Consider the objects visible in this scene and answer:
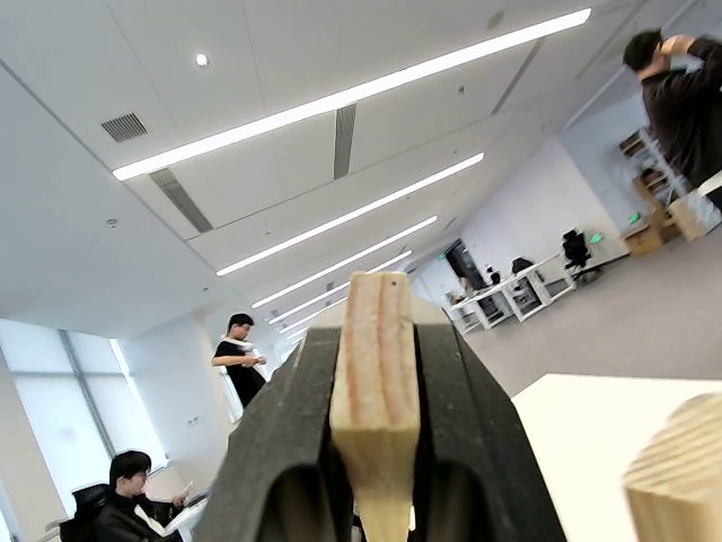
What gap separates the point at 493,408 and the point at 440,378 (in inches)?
0.40

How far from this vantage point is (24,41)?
4.621ft

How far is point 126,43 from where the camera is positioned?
1611mm

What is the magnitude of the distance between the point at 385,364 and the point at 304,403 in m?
0.017

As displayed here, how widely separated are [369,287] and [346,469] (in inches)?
1.51

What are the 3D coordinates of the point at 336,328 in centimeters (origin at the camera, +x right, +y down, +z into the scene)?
(-0.7, 0.9, 7.6)

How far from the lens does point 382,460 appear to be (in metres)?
0.063

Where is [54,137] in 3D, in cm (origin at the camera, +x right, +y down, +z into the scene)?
(-170.4, -81.1, 182.5)

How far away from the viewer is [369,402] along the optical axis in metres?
0.061

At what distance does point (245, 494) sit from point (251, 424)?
1.1 centimetres

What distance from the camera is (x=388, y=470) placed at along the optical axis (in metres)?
0.064

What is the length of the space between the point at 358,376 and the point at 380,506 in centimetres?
3.0

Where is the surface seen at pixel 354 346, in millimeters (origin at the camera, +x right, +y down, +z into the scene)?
(-3, 12, 69)

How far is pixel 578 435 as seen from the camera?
53.6 cm

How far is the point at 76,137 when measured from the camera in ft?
6.163

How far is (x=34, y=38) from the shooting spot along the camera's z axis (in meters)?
1.420

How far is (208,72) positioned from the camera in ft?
6.277
